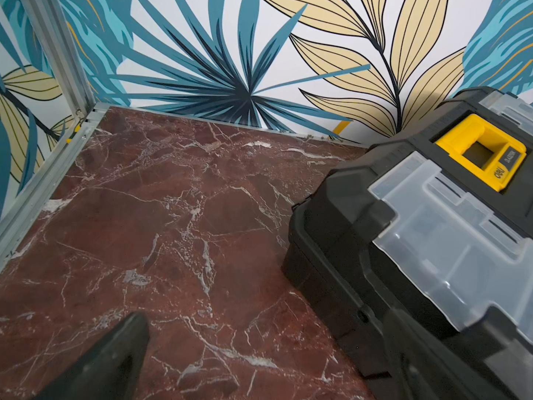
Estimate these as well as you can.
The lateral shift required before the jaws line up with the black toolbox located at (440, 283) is eleven centimetres to the right.
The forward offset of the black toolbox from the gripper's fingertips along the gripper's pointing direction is five centimetres.
